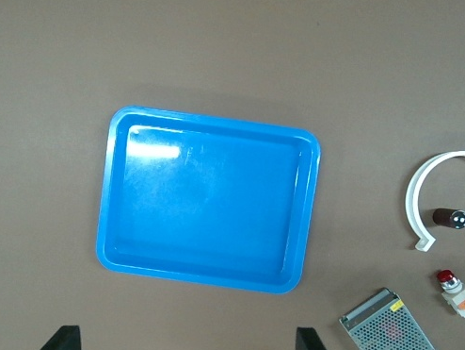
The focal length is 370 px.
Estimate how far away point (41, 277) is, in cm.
61.8
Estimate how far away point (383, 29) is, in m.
0.588
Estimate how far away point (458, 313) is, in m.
0.609
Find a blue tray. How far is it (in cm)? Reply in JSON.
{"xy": [206, 195], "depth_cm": 60.7}
